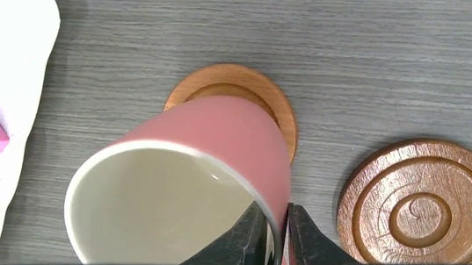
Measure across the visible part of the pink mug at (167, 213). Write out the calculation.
Real size ≈ 7.9 cm
Endpoints: (64, 213), (285, 213)
Size in the image = 285 - 64 = 221 px
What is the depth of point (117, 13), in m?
0.210
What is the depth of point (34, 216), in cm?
25.8
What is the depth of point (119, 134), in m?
0.234
